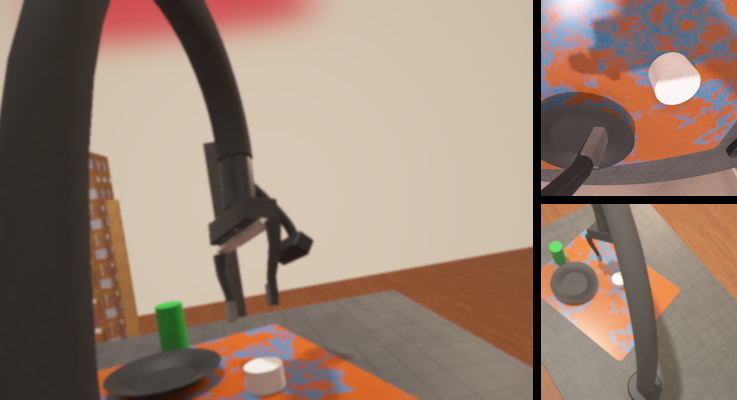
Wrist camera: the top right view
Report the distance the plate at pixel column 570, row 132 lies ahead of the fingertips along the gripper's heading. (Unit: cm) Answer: 5.1 cm
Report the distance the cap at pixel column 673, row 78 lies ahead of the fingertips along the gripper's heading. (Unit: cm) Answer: 5.2 cm
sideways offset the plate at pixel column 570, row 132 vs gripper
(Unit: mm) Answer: 121 mm to the left
